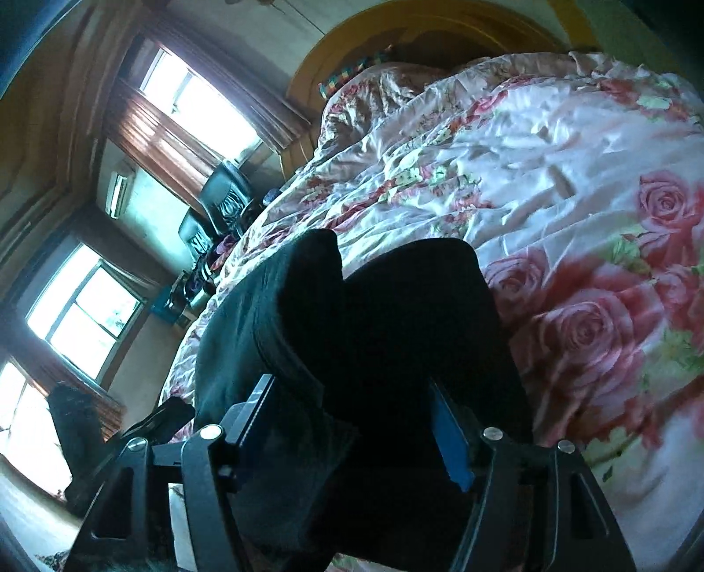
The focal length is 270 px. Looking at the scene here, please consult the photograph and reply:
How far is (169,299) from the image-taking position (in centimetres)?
268.1

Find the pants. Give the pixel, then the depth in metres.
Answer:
(396, 317), 0.127 metres

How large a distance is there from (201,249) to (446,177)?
2.690 meters

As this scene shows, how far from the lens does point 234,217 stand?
2089mm

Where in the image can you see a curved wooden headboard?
[440, 26]

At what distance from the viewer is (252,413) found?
3.30 inches

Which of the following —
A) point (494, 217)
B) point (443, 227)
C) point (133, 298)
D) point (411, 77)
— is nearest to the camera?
point (494, 217)

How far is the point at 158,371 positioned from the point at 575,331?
3.741 metres

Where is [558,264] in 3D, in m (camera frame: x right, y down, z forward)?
(0.128, -0.026, 0.128)

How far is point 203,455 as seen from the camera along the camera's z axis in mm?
59

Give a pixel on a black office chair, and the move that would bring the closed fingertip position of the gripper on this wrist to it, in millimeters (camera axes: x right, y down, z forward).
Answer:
(224, 193), offset (-1048, -988, 1836)

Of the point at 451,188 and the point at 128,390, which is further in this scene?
the point at 128,390

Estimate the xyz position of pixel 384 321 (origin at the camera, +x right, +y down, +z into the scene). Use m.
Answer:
(0.017, 0.007, 0.128)

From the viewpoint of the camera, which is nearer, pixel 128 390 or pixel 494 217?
pixel 494 217

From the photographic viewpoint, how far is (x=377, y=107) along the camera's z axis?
998mm

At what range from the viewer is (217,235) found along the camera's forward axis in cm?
223.2

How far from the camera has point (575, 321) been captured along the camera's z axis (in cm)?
10.7

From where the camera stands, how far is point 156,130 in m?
1.571

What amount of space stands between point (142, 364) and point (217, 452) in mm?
3655

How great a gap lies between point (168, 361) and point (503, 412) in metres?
3.737
